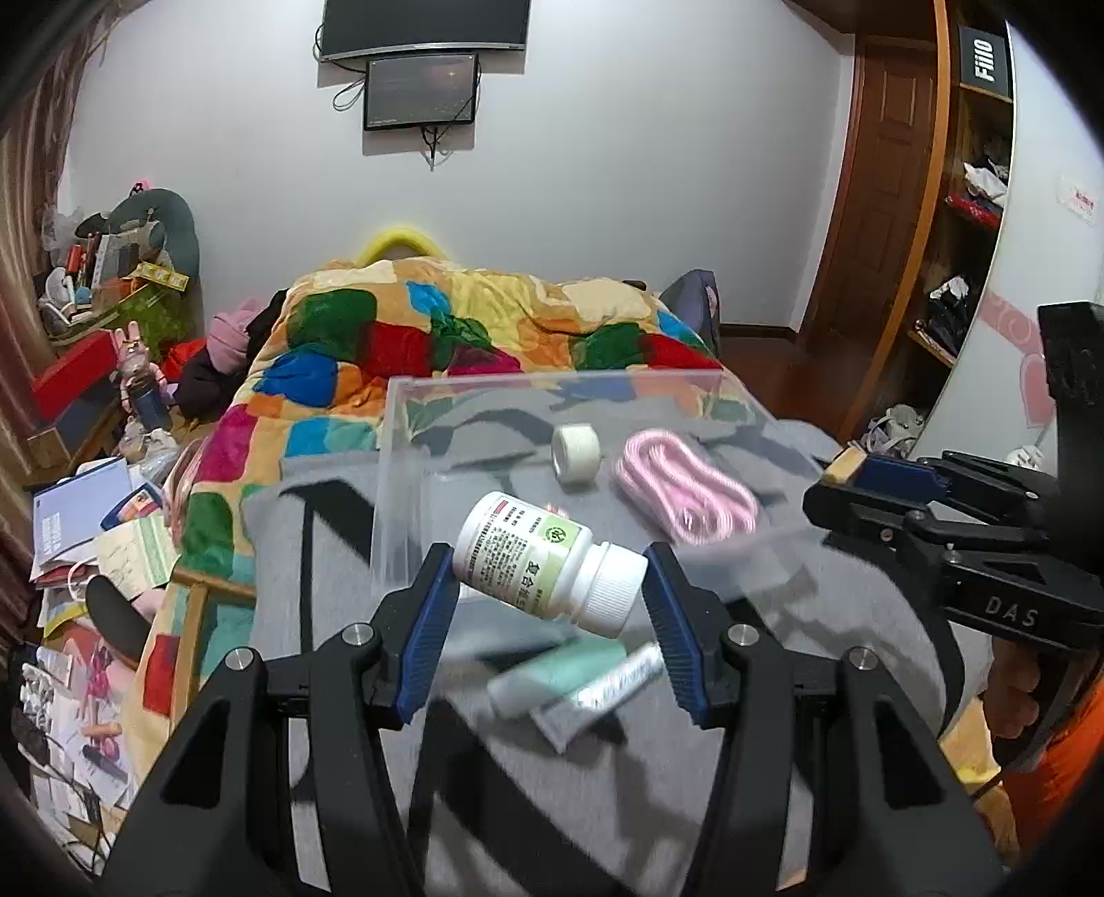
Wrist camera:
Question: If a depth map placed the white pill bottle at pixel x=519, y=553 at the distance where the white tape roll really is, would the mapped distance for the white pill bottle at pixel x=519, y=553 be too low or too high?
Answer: too high

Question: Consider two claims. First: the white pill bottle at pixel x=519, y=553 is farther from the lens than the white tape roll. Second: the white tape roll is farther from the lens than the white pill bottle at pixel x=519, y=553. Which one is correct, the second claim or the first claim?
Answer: the second claim

